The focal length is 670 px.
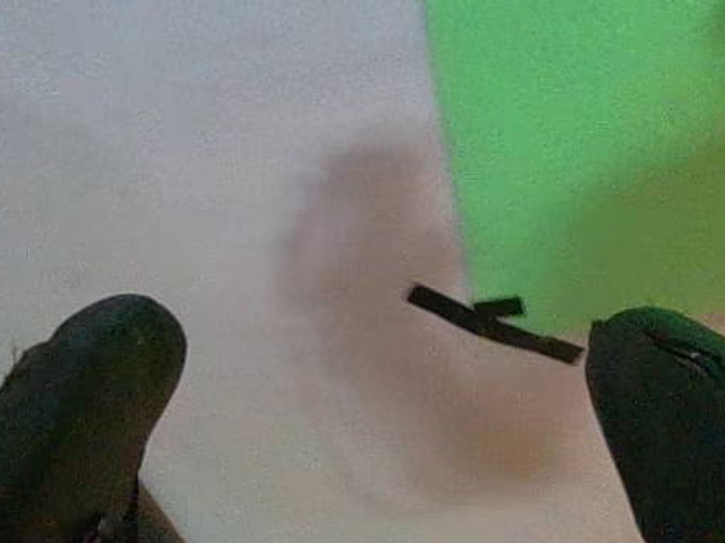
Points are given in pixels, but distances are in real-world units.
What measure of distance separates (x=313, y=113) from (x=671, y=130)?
17.3cm

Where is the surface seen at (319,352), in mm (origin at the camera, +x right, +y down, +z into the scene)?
(-28, 52, 429)

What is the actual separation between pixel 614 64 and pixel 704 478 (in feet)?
0.914

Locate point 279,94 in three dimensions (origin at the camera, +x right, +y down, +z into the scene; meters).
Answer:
(-0.042, -0.089, 0.337)

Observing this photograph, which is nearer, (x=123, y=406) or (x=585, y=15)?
(x=123, y=406)

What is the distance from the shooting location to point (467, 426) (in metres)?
0.451

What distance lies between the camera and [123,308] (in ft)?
0.299

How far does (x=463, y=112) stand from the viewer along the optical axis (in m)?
0.333

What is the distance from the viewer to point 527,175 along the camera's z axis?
0.349 m

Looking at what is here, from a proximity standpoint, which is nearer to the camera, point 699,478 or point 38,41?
point 699,478

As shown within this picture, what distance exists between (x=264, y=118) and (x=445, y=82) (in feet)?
0.306

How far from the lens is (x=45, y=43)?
0.332m

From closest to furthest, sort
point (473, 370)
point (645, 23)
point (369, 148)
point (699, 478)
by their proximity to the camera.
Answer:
point (699, 478)
point (645, 23)
point (369, 148)
point (473, 370)

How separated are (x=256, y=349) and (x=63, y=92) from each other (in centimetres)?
19.1

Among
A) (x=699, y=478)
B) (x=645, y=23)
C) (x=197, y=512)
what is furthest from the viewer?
(x=197, y=512)

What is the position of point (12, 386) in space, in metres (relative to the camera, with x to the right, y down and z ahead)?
(-0.040, 0.013, 0.075)

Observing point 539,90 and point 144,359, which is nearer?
point 144,359

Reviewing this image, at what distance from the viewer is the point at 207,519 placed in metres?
0.544

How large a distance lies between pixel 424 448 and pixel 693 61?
0.289m

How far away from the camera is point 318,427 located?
466 mm

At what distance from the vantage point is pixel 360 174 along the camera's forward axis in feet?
1.172

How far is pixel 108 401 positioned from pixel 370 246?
1.016 ft

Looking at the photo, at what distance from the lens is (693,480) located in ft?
0.246
